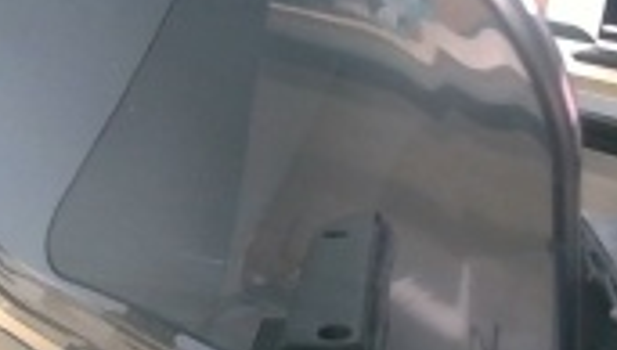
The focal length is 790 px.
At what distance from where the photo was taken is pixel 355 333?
0.246ft

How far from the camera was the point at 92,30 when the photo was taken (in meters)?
0.150

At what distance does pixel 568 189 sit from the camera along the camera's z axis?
3.25 inches

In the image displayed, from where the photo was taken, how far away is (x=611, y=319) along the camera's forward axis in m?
0.079

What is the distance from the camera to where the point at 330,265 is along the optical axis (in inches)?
3.48

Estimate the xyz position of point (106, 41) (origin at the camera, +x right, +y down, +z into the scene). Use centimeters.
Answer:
(-3.6, -2.4, 14.8)

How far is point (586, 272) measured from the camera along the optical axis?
0.283 ft

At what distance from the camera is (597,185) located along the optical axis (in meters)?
1.280

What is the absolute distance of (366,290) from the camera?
8.3 centimetres

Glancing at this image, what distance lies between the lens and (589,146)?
3.046ft
